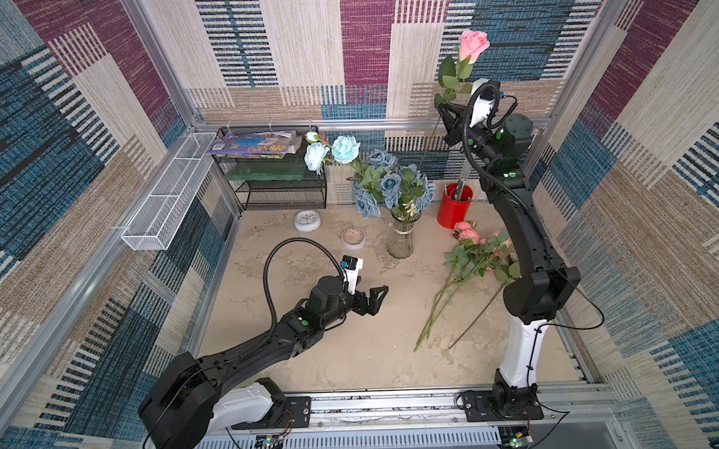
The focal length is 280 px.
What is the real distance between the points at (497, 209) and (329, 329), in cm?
49.3
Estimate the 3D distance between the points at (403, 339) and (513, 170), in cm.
57.0
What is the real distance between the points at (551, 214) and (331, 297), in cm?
86.0
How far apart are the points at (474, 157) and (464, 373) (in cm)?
76.2
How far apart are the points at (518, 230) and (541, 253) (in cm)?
6.1
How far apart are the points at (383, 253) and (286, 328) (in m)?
0.56
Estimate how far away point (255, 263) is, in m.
1.05
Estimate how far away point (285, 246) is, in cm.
68.0
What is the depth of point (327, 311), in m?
0.63
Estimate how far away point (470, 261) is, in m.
1.00
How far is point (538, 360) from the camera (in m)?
0.62
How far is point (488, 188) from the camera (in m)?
0.61
